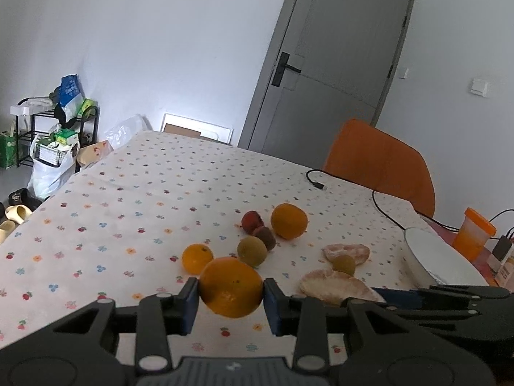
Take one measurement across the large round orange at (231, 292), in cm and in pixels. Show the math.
True span ≈ 3.4 cm
Opposite edges: (231, 257), (231, 318)
Span in the image = 318 - 257 = 61 px
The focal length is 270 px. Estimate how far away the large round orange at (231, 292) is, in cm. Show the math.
Depth = focal length * true span / span in the image = 270 * 3.4 / 61 = 15.0 cm
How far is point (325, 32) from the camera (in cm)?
133.8
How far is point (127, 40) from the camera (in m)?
1.342
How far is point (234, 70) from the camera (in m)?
1.494
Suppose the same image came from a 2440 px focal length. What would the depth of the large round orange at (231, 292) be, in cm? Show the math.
Depth = focal length * true span / span in the image = 2440 * 3.4 / 61 = 136.0 cm
